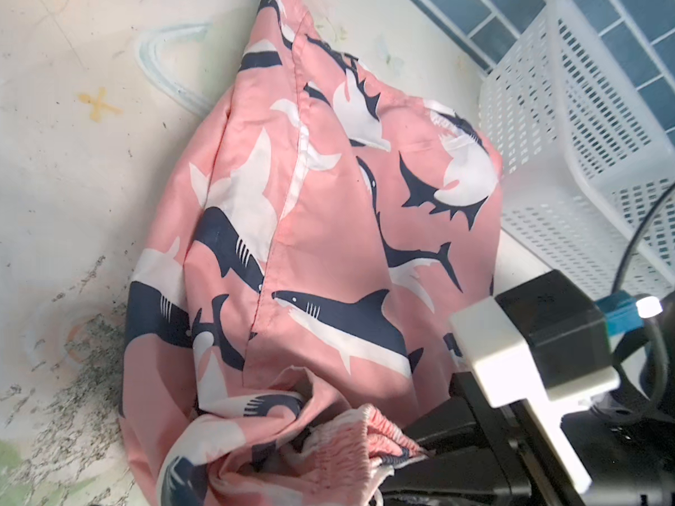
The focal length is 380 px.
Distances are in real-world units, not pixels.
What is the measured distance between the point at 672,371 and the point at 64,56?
341 millimetres

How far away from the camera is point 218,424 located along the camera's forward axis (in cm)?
14.3

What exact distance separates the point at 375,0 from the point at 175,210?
1.194 feet

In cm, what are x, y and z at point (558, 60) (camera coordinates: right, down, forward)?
(21.1, -17.6, 43.0)

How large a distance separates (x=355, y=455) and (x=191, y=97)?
0.765 feet

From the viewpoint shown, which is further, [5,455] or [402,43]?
[402,43]

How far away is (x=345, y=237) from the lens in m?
0.274

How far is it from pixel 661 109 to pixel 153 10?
2.385ft

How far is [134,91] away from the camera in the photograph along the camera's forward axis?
0.746 feet

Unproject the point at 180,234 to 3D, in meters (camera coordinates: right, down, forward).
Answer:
(-0.086, -0.009, 0.194)

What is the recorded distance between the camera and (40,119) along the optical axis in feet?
0.611

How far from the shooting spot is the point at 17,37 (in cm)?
19.1

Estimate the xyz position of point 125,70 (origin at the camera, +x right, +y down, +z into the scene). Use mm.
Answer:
(-135, -108, 228)

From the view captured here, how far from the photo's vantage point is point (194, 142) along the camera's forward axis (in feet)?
0.712

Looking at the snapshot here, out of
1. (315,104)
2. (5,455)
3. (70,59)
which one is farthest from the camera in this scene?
(315,104)

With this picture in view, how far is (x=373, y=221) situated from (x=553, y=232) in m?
0.261

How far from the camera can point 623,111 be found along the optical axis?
0.599 metres

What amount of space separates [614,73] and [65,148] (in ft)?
2.083

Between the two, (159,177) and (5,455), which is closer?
(5,455)

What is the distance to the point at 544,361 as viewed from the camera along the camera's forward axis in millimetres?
146

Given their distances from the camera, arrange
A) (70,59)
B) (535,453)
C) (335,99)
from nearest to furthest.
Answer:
(535,453), (70,59), (335,99)

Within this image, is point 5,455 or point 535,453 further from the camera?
point 535,453

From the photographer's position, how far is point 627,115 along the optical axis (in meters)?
0.603
